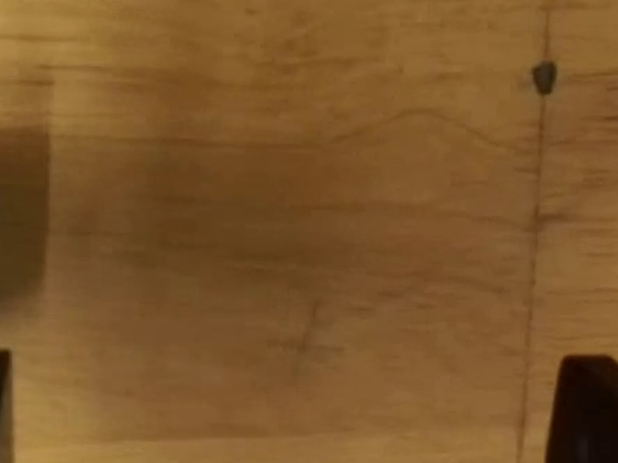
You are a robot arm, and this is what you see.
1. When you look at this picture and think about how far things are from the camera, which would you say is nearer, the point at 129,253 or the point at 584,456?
the point at 584,456
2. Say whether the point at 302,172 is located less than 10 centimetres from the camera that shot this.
no
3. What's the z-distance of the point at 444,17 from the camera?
approximately 20.7 centimetres
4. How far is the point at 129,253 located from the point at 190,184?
approximately 1.9 centimetres
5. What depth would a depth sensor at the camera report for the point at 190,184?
approximately 20.7 centimetres
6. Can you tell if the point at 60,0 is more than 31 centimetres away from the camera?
no
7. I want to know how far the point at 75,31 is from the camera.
approximately 19.4 centimetres
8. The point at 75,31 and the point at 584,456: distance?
approximately 11.6 centimetres
